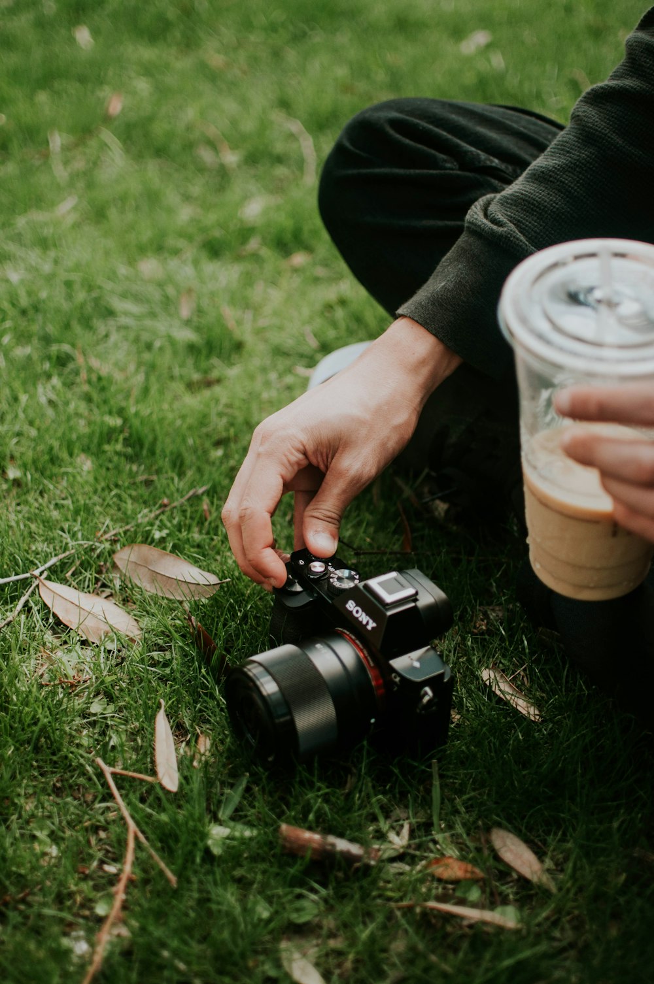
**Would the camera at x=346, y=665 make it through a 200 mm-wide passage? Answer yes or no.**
yes

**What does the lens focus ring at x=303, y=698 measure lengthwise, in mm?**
about 61 mm

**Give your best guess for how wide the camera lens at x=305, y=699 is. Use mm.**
about 61 mm

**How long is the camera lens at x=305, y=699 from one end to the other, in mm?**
about 87 mm

